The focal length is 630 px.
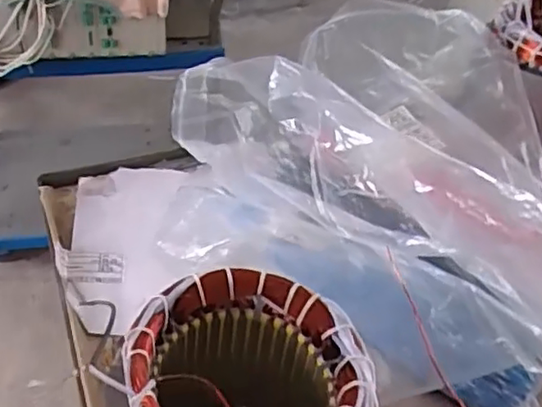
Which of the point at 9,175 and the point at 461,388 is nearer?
the point at 461,388

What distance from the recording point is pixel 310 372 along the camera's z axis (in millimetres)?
413

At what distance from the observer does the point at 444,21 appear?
650 mm

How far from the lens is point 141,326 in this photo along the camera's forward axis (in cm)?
36.7

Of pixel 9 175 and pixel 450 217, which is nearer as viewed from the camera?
pixel 450 217

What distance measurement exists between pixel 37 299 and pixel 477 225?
4.671 feet

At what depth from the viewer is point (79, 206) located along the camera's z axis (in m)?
0.671

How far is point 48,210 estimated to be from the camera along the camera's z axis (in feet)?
2.167

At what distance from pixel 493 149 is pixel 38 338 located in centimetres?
128.1

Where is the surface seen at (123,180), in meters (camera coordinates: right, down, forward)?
(-0.173, -0.026, 0.717)

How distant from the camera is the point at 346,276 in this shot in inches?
20.34

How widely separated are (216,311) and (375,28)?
373 millimetres

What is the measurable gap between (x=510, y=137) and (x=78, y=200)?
469mm

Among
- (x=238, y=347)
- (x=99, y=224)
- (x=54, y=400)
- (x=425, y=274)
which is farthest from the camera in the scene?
(x=54, y=400)

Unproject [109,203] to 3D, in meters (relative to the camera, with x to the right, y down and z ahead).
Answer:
(-0.178, 0.000, 0.675)

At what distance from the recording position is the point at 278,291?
407mm

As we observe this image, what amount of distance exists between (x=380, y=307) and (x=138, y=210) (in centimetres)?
26.6

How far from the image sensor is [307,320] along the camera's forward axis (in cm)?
40.5

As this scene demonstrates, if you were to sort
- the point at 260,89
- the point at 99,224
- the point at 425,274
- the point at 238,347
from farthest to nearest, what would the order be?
the point at 99,224 → the point at 260,89 → the point at 425,274 → the point at 238,347

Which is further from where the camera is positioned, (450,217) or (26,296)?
(26,296)

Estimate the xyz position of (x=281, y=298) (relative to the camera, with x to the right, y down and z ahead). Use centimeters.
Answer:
(0.5, 5.9, 40.9)

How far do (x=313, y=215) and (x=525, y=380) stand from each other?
0.648ft

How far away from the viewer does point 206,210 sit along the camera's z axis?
54.9 centimetres
